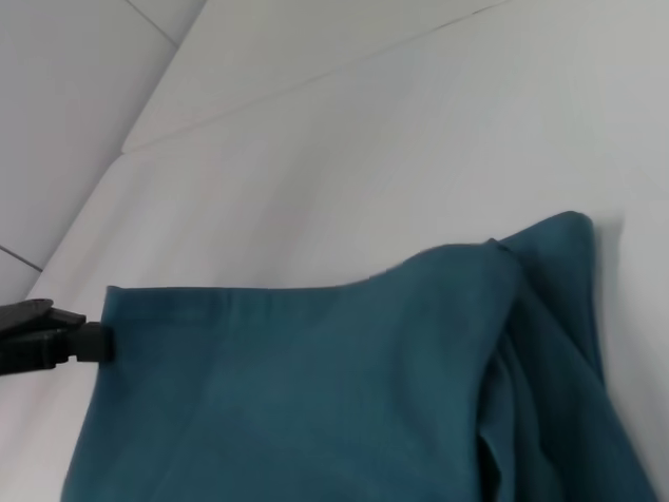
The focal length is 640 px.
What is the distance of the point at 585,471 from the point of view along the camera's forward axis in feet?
0.691

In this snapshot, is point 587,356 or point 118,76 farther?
point 118,76

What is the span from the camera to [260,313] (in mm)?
396

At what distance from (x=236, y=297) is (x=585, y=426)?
0.254m

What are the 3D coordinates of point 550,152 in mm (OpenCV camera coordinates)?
(106, -48, 314)

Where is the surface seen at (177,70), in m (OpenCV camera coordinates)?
(-0.214, -0.248, 0.886)

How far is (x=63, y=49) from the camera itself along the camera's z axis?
2.750 feet

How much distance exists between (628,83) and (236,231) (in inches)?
11.70

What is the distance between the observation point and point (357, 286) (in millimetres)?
348

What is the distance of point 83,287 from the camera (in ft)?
2.210

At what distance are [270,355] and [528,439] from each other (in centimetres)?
17.7

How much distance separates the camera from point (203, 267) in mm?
507

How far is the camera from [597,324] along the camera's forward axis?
0.806 feet

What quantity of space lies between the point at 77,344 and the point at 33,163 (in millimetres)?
507

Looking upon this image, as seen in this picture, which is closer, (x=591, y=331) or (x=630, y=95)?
(x=591, y=331)

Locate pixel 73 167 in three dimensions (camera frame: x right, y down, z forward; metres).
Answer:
(-0.341, -0.110, 0.848)

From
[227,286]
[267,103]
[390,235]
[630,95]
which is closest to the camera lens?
[630,95]

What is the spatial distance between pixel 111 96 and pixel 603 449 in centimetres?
82.4

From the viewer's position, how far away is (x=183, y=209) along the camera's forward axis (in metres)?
0.602

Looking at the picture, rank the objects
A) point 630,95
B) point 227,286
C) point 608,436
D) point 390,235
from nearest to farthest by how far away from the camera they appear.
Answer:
point 608,436
point 630,95
point 390,235
point 227,286

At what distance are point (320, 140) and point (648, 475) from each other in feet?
1.120

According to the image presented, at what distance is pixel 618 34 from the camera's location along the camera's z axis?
0.327 m

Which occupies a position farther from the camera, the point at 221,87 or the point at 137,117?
the point at 137,117
